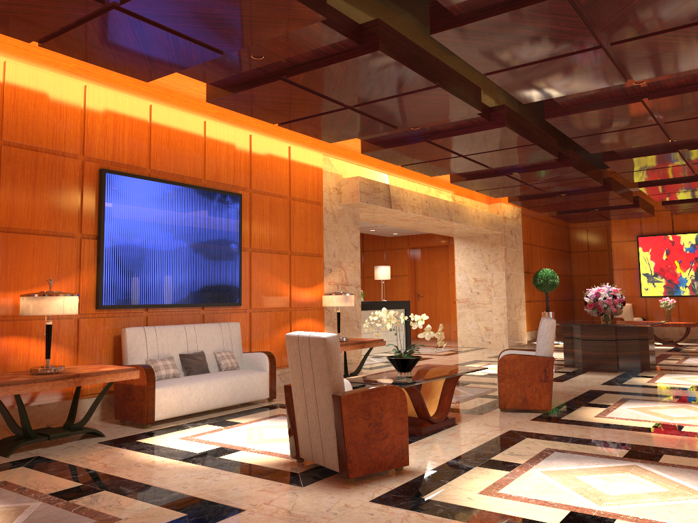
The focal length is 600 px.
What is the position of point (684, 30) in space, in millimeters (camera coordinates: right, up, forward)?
(2670, 1651, 4813)

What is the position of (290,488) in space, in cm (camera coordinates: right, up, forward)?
(-37, -159, 382)

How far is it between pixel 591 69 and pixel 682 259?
12996 millimetres

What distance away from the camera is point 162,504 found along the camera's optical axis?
140 inches

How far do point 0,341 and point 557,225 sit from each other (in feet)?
56.5

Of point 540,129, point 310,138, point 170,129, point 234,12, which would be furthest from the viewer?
point 310,138

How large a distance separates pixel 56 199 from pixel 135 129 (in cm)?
125

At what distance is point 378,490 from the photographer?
376 cm

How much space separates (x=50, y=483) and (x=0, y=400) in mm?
1395

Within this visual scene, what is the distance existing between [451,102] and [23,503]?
5185 mm

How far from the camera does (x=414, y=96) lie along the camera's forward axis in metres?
6.28

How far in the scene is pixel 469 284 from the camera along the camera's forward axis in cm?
1502

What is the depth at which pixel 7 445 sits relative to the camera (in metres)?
4.84

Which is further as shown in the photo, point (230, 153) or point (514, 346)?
point (514, 346)

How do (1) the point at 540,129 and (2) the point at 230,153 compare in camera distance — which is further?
(1) the point at 540,129

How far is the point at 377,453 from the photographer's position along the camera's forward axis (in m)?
4.00

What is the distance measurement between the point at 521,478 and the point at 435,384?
1927 millimetres

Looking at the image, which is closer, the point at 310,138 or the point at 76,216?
the point at 76,216

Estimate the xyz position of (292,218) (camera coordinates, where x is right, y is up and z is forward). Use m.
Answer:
(-0.82, 0.28, 8.75)

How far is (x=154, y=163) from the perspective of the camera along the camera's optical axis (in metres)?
6.86

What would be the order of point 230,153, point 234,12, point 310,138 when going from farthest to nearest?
point 310,138
point 230,153
point 234,12

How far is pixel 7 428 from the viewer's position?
5.41 metres

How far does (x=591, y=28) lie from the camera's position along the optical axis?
4.83 meters
